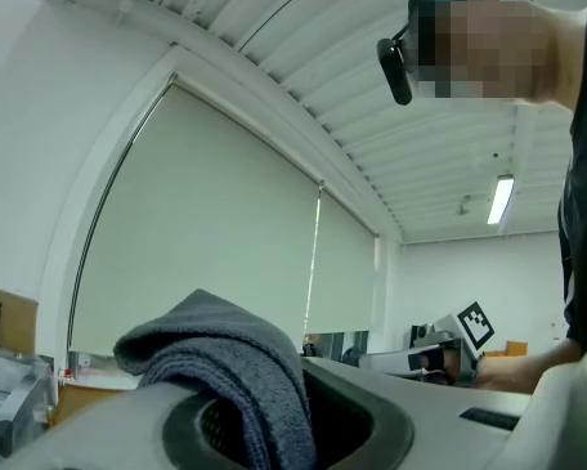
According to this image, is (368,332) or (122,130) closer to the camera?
(122,130)

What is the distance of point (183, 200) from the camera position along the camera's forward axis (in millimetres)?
1136

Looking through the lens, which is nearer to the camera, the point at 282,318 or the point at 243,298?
the point at 243,298

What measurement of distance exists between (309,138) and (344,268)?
157.7cm

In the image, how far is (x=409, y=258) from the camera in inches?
144.04

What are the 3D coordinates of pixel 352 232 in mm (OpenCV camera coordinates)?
(838, -46, 2752)

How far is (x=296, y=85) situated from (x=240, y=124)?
62.0 centimetres

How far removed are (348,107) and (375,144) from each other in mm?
564

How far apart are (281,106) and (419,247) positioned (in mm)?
3603

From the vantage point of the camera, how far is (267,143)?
1779 millimetres

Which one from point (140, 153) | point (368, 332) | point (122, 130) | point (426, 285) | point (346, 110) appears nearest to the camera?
point (122, 130)

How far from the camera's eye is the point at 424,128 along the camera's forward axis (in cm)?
169.7

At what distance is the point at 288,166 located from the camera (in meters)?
1.961

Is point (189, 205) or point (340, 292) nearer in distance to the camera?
point (189, 205)

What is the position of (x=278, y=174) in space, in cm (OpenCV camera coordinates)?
(-13.6, -57.8, 183.0)

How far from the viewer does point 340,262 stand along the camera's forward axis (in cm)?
239.4

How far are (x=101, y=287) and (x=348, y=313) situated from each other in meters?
2.487

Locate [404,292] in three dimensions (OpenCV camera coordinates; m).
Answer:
(2.182, 1.076, 3.416)

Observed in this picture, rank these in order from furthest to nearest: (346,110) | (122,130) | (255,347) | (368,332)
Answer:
(368,332)
(346,110)
(122,130)
(255,347)

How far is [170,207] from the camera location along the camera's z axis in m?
1.066

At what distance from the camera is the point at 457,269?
117.82 inches

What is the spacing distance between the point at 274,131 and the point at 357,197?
1.446 metres

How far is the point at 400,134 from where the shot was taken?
185.1 cm
